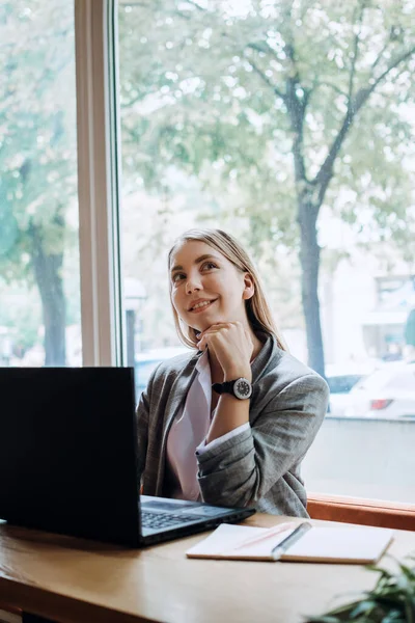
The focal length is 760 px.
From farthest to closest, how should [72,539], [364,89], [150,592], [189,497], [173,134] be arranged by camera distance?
[173,134] → [364,89] → [189,497] → [72,539] → [150,592]

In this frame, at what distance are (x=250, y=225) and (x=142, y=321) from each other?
0.56 m

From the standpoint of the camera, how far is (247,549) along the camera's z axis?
122 cm

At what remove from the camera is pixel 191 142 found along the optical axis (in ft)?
8.58

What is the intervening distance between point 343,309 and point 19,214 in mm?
1489

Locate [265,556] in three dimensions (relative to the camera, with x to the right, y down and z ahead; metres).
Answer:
(0.09, 0.38, 1.18)

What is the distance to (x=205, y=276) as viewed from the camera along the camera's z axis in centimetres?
195

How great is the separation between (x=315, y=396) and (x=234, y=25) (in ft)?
4.41

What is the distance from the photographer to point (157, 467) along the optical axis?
1923 millimetres

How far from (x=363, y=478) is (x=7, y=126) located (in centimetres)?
201

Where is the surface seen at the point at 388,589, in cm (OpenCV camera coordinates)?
(21, 32, 87)

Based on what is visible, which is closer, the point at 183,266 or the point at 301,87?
the point at 183,266

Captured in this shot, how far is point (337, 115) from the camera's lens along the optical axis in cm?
228

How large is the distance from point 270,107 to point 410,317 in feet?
2.65

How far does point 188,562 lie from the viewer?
1.19 metres

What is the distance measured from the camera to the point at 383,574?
890 millimetres

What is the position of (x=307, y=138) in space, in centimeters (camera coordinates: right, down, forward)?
(31, -53, 234)

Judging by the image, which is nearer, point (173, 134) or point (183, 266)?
point (183, 266)

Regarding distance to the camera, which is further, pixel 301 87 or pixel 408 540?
pixel 301 87

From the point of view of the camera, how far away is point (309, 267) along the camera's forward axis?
2344 mm

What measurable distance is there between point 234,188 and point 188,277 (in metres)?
0.65

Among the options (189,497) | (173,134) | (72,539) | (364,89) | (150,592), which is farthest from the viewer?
(173,134)

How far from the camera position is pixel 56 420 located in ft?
4.37
